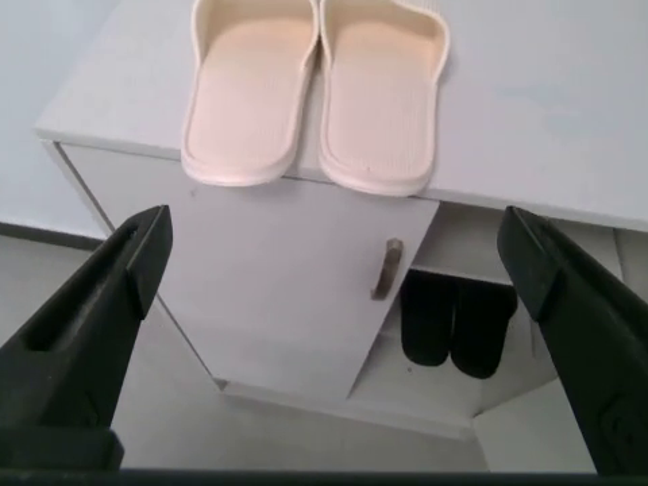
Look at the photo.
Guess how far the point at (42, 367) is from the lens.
0.069m

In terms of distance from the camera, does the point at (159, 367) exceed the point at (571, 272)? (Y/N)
Y

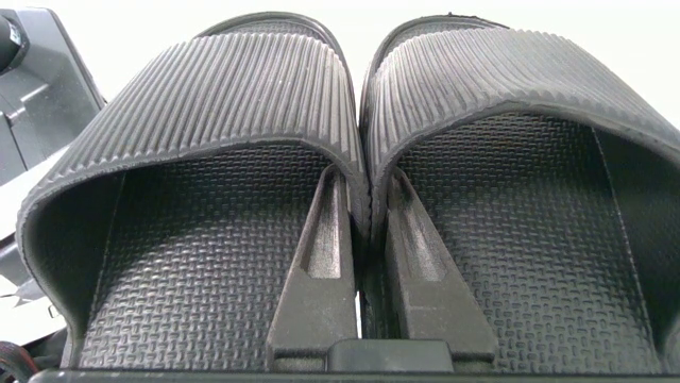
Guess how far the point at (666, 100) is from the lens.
0.323m

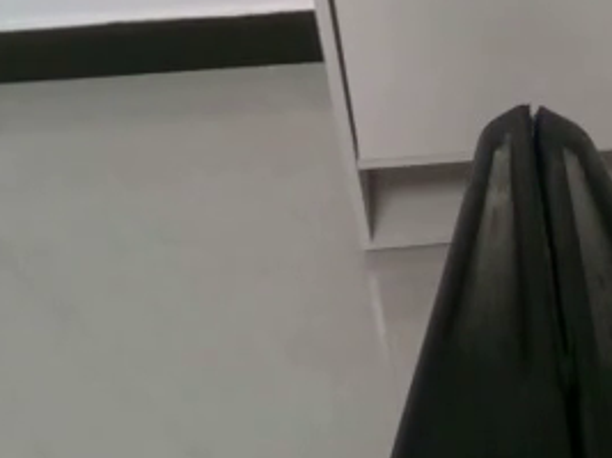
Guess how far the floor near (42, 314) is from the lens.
0.723m

